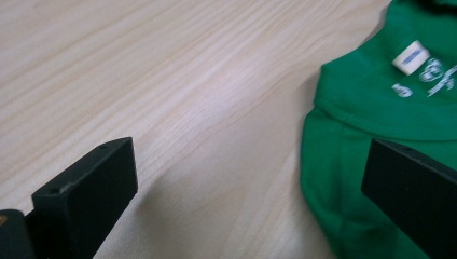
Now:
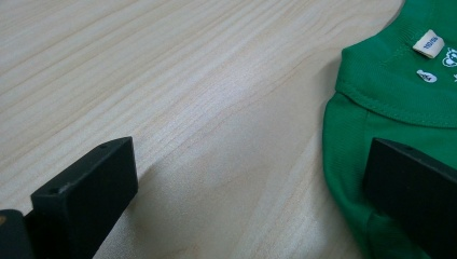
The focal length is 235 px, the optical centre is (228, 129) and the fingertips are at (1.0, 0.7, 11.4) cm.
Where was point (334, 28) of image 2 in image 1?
[312, 46]
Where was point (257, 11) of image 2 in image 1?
[238, 28]
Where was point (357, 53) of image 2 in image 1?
[333, 70]
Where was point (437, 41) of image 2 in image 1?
[419, 54]
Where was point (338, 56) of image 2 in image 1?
[316, 74]
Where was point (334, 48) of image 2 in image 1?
[311, 66]
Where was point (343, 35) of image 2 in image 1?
[320, 53]
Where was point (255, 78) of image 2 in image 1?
[235, 98]
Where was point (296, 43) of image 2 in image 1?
[275, 62]
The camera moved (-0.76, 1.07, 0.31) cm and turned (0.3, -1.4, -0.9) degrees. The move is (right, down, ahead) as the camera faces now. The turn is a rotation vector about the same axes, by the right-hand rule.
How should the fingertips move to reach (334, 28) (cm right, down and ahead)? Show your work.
In image 1: (312, 46)
Lens distortion: small
Without the rotation = (312, 46) rotated by (-0.3, 1.4, 0.9) degrees = (320, 48)
Parallax in y = 48 − 28 = 20 px
Pixels from centre = 48 − 129 = -81 px
Depth = (focal length × move down − pixels from centre × move ahead) ÷ parallax = (235 × 1.07 − (-81) × 0.31) ÷ 20 = (251.45 − (-25.11)) ÷ 20 = 276.56 ÷ 20 = 13.8 cm
Right of the camera = (x − centre x) × depth ÷ focal length = (334 − 228) × 13.8 ÷ 235 = 6.2 cm
Down from the camera = (y − centre y) × depth ÷ focal length = (28 − 129) × 13.8 ÷ 235 = -5.9 cm
From the fingertips = (right, down, depth) − fingertips = (6.2, -5.9, 13.8) − (1.0, 0.7, 11.4) = (5.2, -6.6, 2.4) cm
Between the fingers? no
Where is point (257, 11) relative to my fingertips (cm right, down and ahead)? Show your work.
In image 1: (238, 28)
Lens distortion: small
Without the rotation = (238, 28) rotated by (-0.3, 1.4, 0.9) degrees = (245, 30)
Parallax in y = 30 − 11 = 19 px
Pixels from centre = 30 − 129 = -99 px
Depth = (focal length × move down − pixels from centre × move ahead) ÷ parallax = (235 × 1.07 − (-99) × 0.31) ÷ 19 = (251.45 − (-30.69)) ÷ 19 = 282.14 ÷ 19 = 14.8 cm
Right of the camera = (x − centre x) × depth ÷ focal length = (257 − 228) × 14.8 ÷ 235 = 1.8 cm
Down from the camera = (y − centre y) × depth ÷ focal length = (11 − 129) × 14.8 ÷ 235 = -7.4 cm
From the fingertips = (right, down, depth) − fingertips = (1.8, -7.4, 14.8) − (1.0, 0.7, 11.4) = (0.8, -8.1, 3.4) cm
Between the fingers? no
